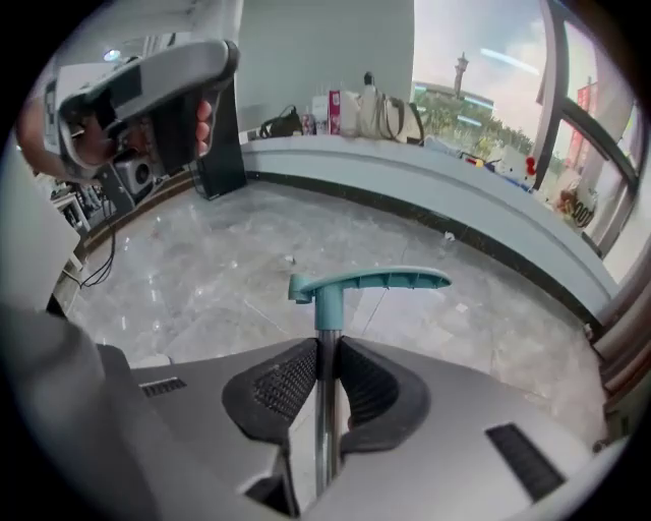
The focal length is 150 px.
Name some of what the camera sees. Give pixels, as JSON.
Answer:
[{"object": "teal grip", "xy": [368, 282]}]

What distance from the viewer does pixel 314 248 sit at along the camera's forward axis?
0.606 meters

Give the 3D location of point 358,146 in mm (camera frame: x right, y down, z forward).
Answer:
(171, -630, 746)

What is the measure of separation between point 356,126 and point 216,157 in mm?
1098

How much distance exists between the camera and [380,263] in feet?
1.831

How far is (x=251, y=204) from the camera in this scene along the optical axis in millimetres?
945

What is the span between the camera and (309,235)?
676 millimetres

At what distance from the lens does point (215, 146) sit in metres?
0.892

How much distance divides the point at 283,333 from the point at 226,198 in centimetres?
119.0

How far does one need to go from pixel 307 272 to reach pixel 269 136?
4.176ft

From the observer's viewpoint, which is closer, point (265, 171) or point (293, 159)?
point (293, 159)

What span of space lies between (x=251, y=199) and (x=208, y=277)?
728 mm

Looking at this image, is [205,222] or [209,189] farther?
[209,189]

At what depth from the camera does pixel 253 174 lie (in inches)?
54.49

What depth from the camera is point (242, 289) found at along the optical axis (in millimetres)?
448

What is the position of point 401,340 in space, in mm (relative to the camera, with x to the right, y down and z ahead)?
(189, 212, 350)

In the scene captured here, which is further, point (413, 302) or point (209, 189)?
point (209, 189)

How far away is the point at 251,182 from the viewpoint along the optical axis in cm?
133.3
